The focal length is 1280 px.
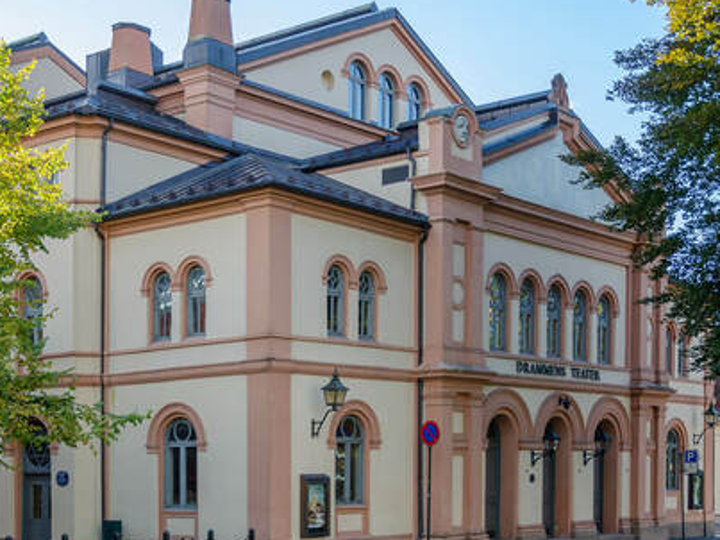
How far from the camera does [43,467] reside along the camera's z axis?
2739 cm

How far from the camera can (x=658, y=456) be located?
35459mm

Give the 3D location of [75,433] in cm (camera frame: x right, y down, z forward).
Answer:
(-447, 257, 2005)

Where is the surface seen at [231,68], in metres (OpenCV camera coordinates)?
(-3.10, -4.84, 30.70)

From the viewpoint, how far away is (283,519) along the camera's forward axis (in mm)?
24029

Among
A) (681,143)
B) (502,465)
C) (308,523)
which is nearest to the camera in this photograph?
(681,143)

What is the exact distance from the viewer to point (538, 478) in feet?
102

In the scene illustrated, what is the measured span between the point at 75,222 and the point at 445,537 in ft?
36.2

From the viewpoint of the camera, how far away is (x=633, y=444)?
3451cm

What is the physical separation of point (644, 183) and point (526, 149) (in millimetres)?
8112

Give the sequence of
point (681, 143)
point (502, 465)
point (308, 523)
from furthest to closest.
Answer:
1. point (502, 465)
2. point (308, 523)
3. point (681, 143)

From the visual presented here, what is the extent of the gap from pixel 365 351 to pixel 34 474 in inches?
305

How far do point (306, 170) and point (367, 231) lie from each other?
152 inches

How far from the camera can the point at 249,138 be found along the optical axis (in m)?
31.5

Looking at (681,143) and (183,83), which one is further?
(183,83)

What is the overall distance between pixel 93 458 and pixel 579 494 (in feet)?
41.3

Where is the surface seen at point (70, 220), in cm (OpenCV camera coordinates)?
(-468, -79, 2058)

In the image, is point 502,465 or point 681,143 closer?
point 681,143

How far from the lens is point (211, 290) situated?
25343mm

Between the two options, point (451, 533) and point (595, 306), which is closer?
point (451, 533)

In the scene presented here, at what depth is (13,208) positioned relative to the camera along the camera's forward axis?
19.9m

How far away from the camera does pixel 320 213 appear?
25.5m

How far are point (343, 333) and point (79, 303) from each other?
567 cm
